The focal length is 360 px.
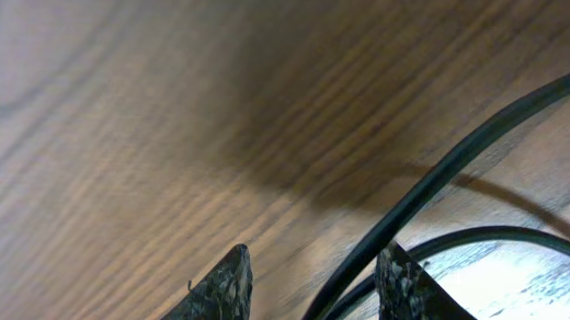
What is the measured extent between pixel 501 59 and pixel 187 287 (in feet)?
0.550

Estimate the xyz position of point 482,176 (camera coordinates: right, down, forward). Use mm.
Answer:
(72, 6, 125)

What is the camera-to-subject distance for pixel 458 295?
131mm

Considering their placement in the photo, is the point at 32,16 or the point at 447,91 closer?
the point at 447,91

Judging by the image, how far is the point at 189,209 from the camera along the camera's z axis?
0.571ft

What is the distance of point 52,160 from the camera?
206 mm

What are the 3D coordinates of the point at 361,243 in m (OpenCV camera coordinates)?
(0.031, 0.034, 0.144)

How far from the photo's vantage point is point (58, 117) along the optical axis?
0.202 m

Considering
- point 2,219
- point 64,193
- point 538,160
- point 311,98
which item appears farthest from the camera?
point 2,219

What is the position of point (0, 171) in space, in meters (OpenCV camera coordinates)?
(-0.170, 0.007, 0.223)

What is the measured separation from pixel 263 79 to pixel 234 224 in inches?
2.62

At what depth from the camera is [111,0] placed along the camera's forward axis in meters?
0.183

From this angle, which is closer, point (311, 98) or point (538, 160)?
point (538, 160)

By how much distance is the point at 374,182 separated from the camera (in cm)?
14.0

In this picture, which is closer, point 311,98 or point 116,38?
point 311,98

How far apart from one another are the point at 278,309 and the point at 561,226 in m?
0.116

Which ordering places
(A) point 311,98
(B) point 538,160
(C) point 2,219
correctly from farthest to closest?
(C) point 2,219 → (A) point 311,98 → (B) point 538,160

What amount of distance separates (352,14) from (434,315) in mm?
115

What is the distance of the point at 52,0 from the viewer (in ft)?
0.650

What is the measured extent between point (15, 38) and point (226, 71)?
14.0 cm

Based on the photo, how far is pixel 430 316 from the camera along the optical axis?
6.2cm

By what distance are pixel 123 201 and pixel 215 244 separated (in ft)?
0.188

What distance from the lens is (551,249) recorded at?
0.118m
